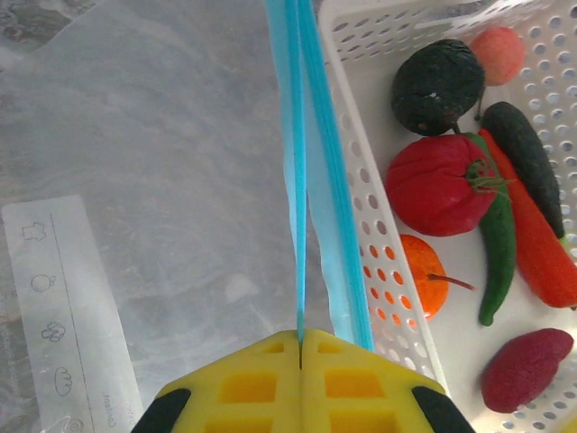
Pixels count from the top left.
Input: For the red tomato at <442, 182> to come early in a sideways sweep across the picture, which side should the sweep start on, right or left?
[A] left
[B] right
Output: B
Input: Would shoving the red tomato at <442, 182> leftward bring it closer to the middle of the picture?
[A] yes
[B] no
Output: A
